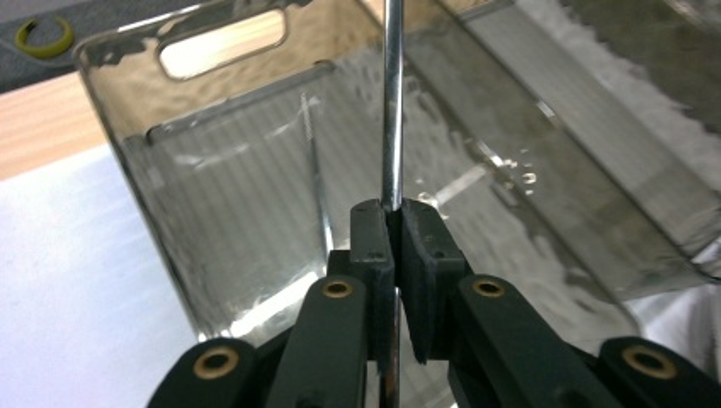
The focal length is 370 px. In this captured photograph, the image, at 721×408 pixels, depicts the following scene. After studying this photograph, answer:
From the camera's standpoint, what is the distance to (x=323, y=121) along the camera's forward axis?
27.1cm

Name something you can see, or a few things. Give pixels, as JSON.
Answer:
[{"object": "thin metal chopstick", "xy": [391, 102]}]

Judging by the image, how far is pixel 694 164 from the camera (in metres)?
0.28

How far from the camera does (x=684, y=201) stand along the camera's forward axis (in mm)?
271

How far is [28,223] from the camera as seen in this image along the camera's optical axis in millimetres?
223

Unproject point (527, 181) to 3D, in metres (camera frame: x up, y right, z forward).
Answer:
(0.015, 0.106, 0.232)

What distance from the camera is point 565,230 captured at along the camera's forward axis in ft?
0.73

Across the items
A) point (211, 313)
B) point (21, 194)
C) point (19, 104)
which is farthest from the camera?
point (19, 104)

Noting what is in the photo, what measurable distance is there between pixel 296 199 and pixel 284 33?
0.379 feet

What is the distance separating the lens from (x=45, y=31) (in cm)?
112.9

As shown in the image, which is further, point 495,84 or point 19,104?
point 19,104

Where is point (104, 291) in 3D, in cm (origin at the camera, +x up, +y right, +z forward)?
(-5.0, -14.7, 21.1)

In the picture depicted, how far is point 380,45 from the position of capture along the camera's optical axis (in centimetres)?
22.1

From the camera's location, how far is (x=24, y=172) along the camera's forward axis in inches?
9.31

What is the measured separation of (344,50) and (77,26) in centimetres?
132.0

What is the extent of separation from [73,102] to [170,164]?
0.372ft

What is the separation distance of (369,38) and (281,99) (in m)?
0.08

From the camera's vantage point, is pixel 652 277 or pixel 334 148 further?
pixel 334 148
